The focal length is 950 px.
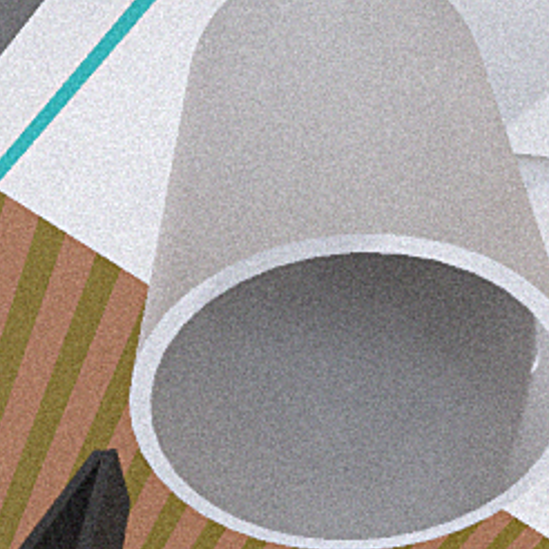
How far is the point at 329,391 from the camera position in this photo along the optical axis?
0.193 m

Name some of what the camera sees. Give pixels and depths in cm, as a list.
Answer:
- mug [373, 344]: 20.3 cm

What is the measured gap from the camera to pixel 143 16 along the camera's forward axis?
8.30 inches

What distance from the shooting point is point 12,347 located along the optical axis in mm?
273

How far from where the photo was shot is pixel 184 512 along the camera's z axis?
1.045 feet

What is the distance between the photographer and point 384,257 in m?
0.224

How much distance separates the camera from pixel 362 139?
0.467 ft

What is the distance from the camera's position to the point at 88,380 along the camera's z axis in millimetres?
281

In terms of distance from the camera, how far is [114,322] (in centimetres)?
26.7
